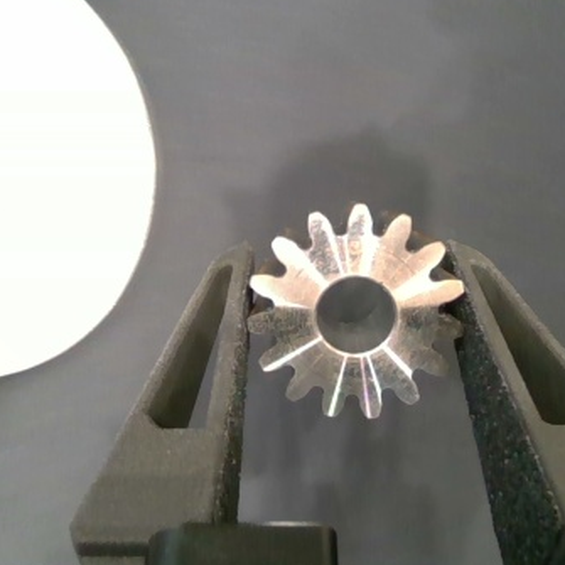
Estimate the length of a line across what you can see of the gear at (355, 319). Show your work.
True size ≈ 3.6 cm
Edges: (352, 393), (360, 204)
Apparent size = √((360 − 352)² + (393 − 204)²) = 189 px
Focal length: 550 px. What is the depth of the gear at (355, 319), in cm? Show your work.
Depth = focal length × true size / apparent size = 550 × 3.6 / 189 = 10.5 cm
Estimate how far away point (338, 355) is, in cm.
10.5
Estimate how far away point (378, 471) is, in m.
0.180
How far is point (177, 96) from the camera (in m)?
0.164
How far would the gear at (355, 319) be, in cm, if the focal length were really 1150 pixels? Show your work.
Depth = focal length × true size / apparent size = 1150 × 3.6 / 189 = 21.9 cm
